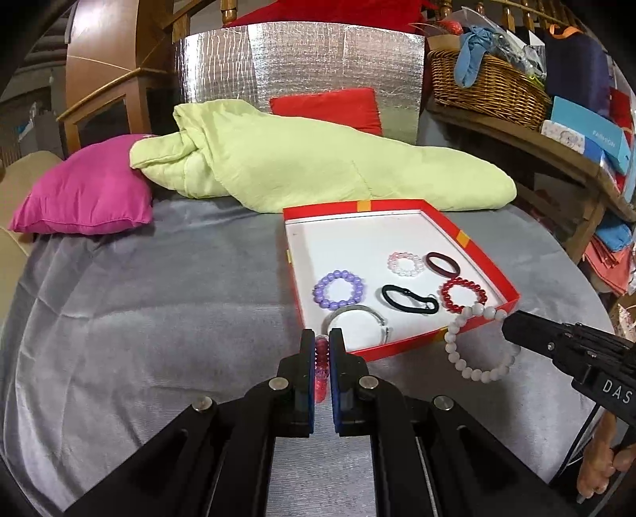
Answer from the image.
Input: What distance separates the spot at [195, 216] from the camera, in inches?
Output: About 17.5 in
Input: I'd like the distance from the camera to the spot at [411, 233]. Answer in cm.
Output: About 37.7 cm
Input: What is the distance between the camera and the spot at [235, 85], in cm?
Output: About 70.8 cm
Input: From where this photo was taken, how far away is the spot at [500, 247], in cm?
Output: About 36.8 cm
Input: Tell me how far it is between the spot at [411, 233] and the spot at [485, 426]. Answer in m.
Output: About 0.307 m
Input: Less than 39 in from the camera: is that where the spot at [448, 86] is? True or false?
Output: True
